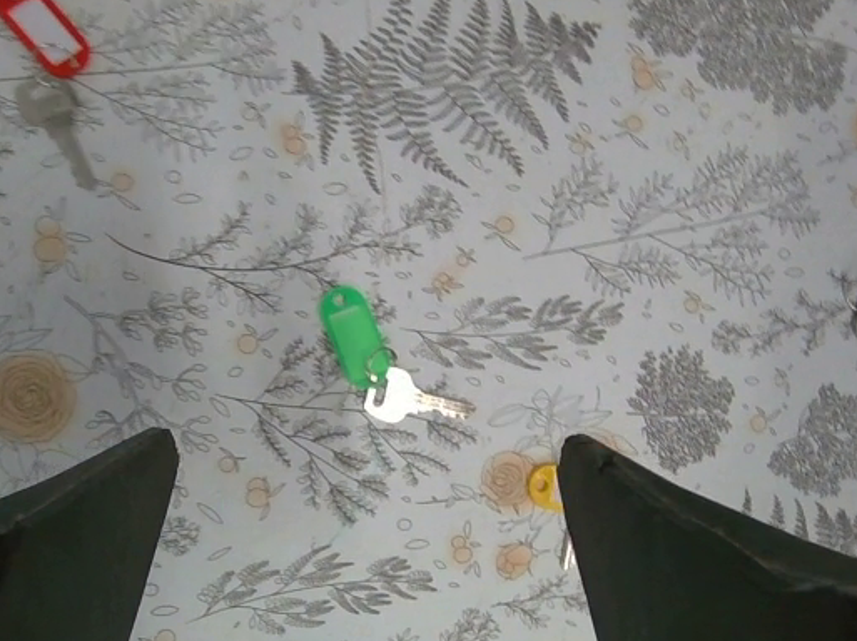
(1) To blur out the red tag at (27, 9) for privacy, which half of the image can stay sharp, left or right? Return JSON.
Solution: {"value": "right"}
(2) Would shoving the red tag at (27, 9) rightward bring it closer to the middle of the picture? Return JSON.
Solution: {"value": "yes"}
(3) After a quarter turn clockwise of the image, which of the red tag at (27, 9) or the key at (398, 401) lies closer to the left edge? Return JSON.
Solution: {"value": "the key"}
